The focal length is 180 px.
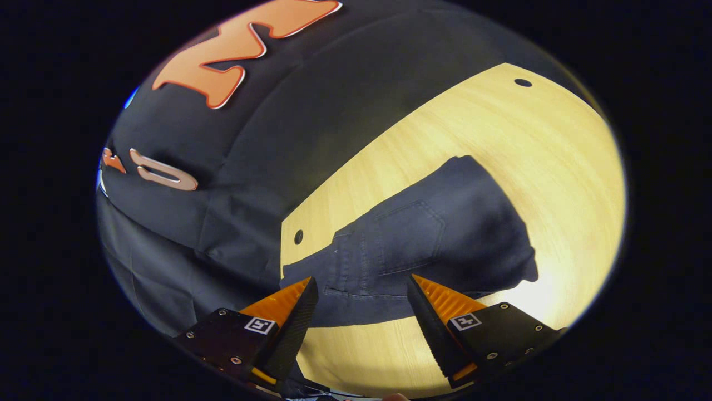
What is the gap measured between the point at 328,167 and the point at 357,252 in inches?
12.24

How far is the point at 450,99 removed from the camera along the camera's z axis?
0.323 meters

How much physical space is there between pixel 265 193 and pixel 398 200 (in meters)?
0.423

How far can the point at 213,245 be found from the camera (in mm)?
591

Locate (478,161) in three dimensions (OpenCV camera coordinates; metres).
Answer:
(0.203, -0.083, 0.239)

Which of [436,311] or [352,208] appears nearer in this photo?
[436,311]

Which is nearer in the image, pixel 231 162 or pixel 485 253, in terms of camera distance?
pixel 485 253

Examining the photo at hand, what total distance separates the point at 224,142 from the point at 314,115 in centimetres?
23.2

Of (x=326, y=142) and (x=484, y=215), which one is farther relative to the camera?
(x=326, y=142)

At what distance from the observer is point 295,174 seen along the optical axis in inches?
19.20

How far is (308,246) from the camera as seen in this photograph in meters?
0.471

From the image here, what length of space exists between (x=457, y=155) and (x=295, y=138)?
1.178 ft

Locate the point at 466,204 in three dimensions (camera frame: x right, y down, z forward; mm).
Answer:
(147, -1, 205)

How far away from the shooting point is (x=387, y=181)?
0.368m

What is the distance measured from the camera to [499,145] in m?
0.215

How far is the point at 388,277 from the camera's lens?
0.789 feet

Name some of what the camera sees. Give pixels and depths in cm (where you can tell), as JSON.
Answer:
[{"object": "bench", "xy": [534, 162]}, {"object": "jeans", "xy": [423, 245], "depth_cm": 22.7}]

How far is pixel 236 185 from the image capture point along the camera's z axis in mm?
441
